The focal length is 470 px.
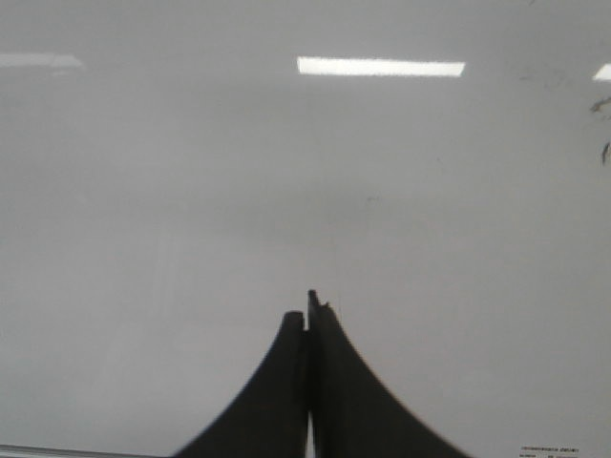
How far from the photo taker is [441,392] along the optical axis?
1.231 ft

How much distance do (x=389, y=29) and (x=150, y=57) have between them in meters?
0.162

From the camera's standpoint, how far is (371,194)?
33.7 centimetres

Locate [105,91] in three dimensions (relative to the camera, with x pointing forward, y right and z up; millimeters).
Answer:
(334, -139, 89)

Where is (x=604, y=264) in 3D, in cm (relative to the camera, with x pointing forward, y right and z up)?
(33.5, 21.4, -3.3)

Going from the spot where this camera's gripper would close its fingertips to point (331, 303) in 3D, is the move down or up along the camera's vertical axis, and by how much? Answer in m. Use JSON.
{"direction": "down", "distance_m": 0.034}

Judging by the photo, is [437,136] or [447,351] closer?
[437,136]

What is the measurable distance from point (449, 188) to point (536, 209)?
6.1 centimetres

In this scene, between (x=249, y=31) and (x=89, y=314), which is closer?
(x=249, y=31)

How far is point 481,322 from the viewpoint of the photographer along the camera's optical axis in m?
0.355

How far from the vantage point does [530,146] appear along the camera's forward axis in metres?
0.320

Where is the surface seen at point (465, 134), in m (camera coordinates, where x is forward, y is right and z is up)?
(0.321, 0.111, 0.057)

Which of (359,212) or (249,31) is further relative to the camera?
(359,212)

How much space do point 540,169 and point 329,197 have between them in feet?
0.475

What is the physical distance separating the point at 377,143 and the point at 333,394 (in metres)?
0.267

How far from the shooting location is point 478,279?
34.7 cm

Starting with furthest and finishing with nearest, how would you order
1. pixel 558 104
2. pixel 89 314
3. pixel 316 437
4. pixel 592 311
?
pixel 89 314 > pixel 592 311 > pixel 558 104 > pixel 316 437

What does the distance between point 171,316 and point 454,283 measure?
0.726 ft

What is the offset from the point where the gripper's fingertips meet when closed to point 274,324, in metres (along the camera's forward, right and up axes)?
(0.255, -0.025, -0.052)

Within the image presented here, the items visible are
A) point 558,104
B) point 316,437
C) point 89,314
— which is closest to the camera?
point 316,437

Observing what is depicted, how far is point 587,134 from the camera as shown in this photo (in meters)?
0.315

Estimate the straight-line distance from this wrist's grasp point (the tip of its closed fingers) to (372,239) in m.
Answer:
0.235

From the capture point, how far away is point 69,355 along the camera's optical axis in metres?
0.394

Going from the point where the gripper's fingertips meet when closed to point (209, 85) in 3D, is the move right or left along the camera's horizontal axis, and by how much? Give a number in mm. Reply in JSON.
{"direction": "left", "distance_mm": 67}

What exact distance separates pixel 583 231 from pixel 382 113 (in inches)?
6.43

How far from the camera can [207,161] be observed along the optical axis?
13.39 inches

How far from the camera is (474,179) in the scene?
0.329 metres
